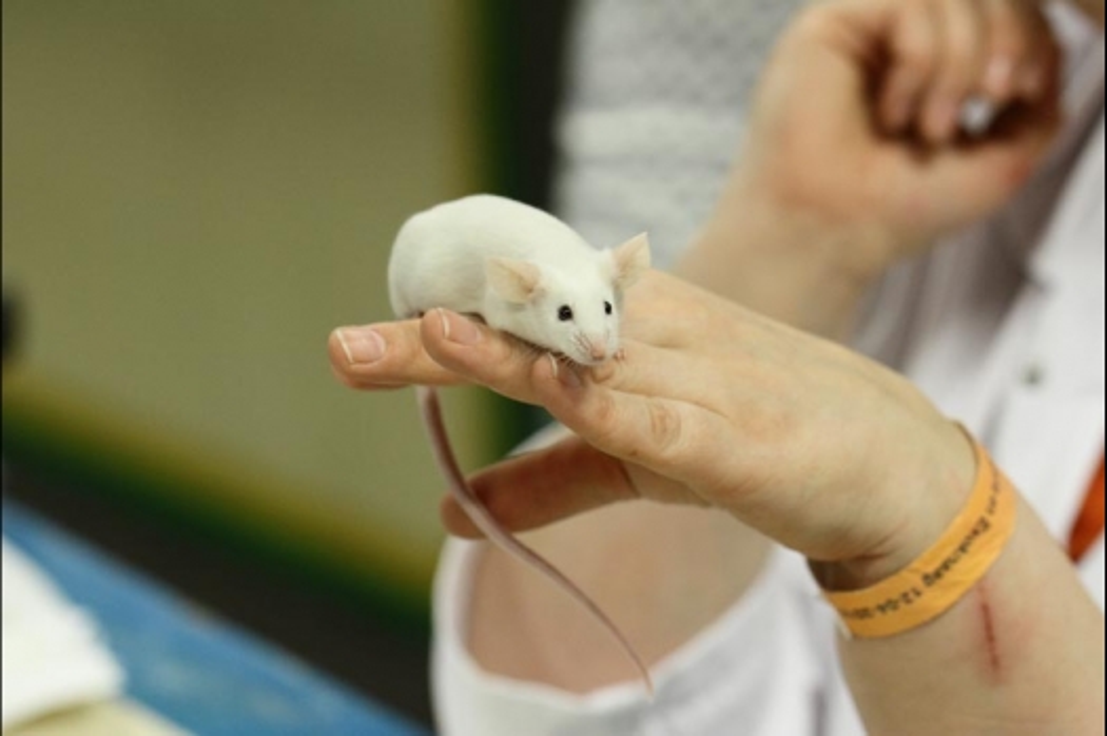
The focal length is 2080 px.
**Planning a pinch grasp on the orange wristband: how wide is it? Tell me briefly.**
Best guess: 16 millimeters.

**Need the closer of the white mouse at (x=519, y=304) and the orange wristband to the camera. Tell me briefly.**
The white mouse.

